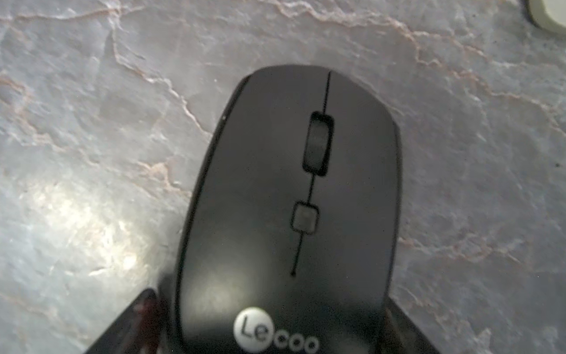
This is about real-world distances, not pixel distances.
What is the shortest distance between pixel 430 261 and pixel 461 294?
0.61 inches

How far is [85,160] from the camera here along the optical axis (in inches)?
3.71

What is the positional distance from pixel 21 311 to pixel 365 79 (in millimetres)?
135

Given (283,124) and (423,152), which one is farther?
(423,152)

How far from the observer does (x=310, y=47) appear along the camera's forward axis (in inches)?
4.03

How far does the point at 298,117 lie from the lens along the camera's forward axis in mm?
87

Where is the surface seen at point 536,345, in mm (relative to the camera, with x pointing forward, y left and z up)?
(120, -88, -54)

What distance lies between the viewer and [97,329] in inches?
3.85

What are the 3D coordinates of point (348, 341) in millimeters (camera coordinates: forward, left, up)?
(84, -17, -39)

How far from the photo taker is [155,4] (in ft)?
0.309

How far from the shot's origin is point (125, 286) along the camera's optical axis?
0.098 meters

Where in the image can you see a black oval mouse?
(282, 230)

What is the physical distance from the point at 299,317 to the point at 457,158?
0.077m

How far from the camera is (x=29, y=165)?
9.2cm

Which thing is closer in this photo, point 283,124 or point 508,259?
point 283,124

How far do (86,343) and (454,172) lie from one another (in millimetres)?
135

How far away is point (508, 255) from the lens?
0.117 m

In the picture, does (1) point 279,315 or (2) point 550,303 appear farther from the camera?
(2) point 550,303
